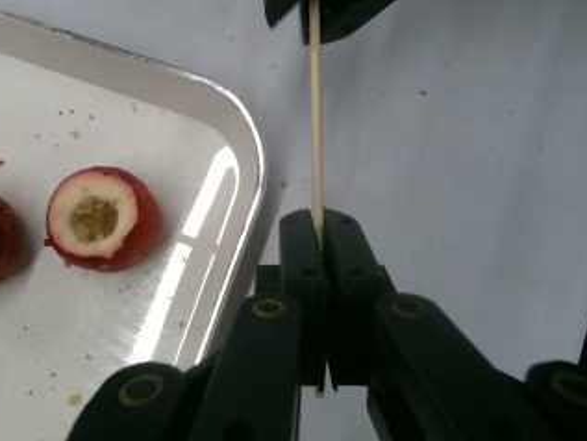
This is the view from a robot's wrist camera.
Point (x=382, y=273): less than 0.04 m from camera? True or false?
False.
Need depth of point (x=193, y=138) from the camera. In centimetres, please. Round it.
13 cm.
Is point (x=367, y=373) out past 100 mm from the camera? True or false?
False.
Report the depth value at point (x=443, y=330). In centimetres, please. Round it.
6 cm.
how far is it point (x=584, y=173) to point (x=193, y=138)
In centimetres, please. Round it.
13 cm.
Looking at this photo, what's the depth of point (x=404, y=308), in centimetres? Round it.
7 cm.
